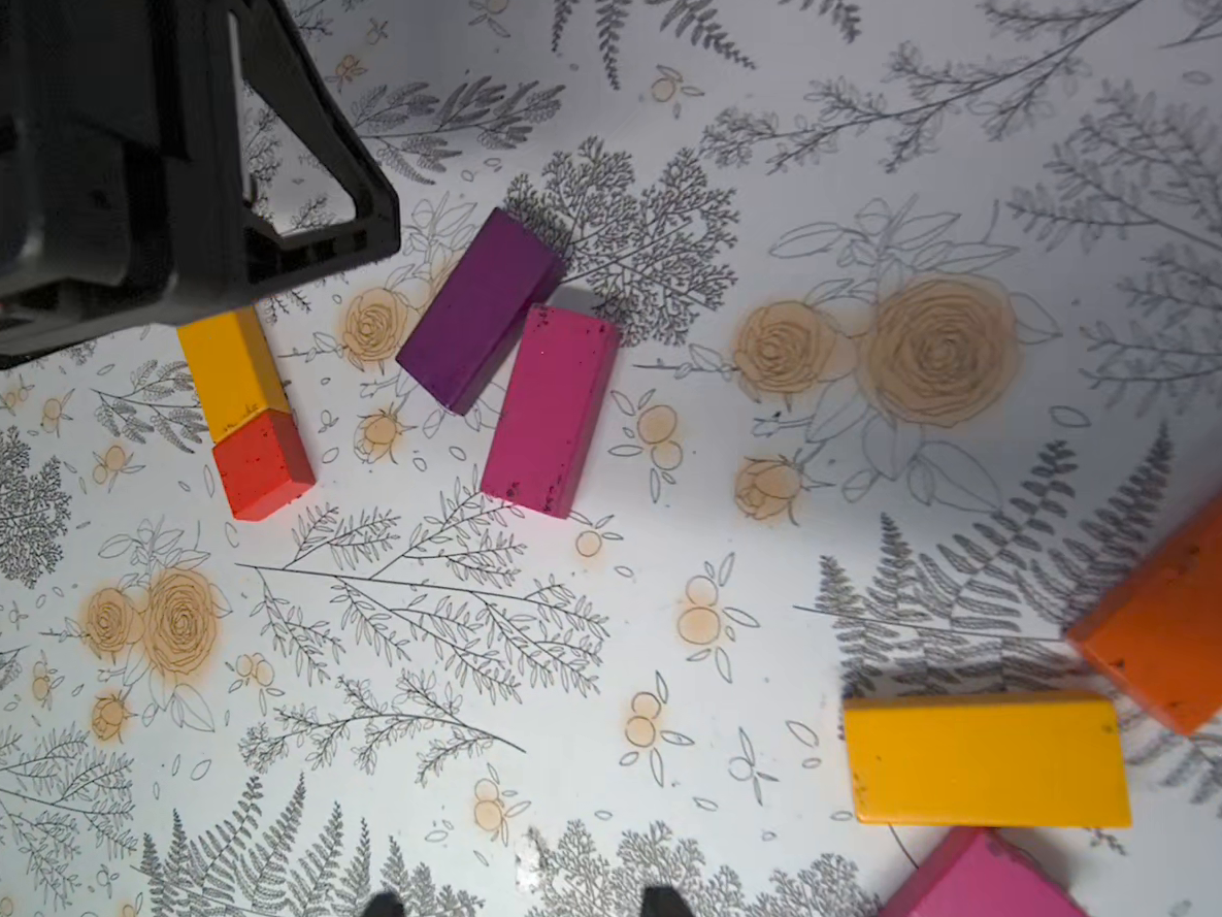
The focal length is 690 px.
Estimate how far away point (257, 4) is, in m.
0.128
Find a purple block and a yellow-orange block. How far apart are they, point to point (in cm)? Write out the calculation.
Purple block: pixel (509, 268), depth ≈ 23.0 cm
Yellow-orange block: pixel (1018, 758), depth ≈ 17.4 cm
Offset in the image plane ≈ 18.5 cm
Depth offset = 23.0 − 17.4 = 5.6 cm
Total distance = √(offset in the image plane² + depth offset²) = √(18.5² + 5.6²) = 19.3 cm
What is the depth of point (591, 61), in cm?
23.7
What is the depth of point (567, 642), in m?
0.232
